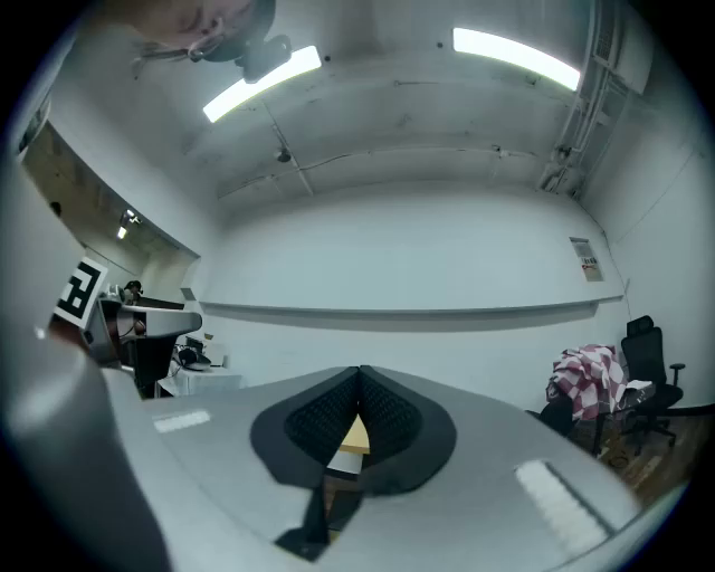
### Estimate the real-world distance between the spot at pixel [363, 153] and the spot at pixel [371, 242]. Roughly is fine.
1.0 meters

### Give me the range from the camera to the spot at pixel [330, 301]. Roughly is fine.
1.4 meters

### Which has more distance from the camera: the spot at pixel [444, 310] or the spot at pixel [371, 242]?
the spot at pixel [371, 242]

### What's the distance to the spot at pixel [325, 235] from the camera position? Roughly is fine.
1.7 meters

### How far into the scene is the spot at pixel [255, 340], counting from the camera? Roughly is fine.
1.6 meters

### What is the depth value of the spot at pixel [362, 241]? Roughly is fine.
1.6 meters

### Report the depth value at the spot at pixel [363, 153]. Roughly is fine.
1.5 meters

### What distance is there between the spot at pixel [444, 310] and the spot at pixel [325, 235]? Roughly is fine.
1.3 meters

